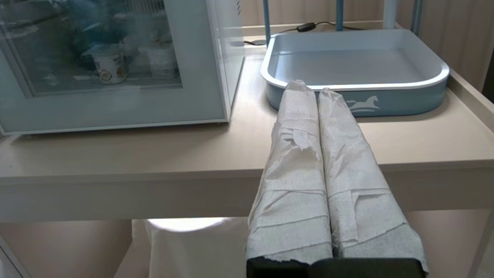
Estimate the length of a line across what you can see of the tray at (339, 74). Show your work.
Real size ≈ 32.8 cm
Edge pixels: (263, 77), (449, 70)
Apparent size = √((449 − 263)² + (77 − 70)²) = 186 px
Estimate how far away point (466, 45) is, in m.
1.071
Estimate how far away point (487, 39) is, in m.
1.059
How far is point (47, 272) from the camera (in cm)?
64.9
